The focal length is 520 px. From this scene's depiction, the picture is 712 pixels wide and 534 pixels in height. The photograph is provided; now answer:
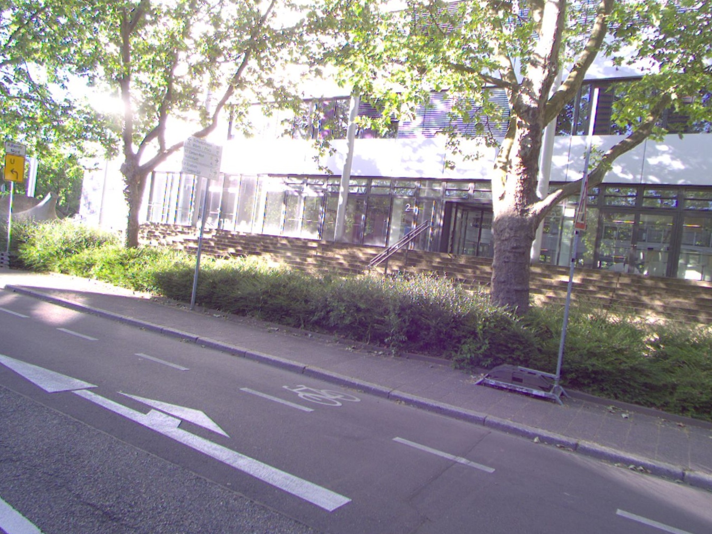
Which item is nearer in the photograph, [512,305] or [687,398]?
[687,398]

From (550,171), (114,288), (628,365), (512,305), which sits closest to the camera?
(628,365)

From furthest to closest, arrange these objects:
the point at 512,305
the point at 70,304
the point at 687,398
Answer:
the point at 70,304
the point at 512,305
the point at 687,398

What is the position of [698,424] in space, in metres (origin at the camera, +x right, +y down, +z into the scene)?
(4.34, 1.92, 6.70)

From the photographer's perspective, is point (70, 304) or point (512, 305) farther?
point (70, 304)

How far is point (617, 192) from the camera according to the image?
23451 millimetres

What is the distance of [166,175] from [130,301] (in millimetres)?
22195

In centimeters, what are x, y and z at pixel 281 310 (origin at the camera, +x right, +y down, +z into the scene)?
(-149, 83, 1042)

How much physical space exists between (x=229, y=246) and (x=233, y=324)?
457 inches

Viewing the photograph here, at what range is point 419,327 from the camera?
9.02 m

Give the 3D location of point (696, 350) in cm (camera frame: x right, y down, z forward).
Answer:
(488, 116, 758)

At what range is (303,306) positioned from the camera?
1017 centimetres

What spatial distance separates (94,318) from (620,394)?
8.82 meters

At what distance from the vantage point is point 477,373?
8.12 m

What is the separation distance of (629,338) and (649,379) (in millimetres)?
895

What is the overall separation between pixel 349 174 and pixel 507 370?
46.3 feet

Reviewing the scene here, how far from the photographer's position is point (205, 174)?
11.1 m

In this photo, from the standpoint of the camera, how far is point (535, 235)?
866 centimetres

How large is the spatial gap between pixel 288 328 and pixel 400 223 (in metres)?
15.1

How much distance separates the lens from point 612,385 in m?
7.32

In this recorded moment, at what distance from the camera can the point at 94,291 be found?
1235 centimetres

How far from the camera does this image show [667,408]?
6989 millimetres

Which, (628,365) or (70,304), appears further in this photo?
(70,304)
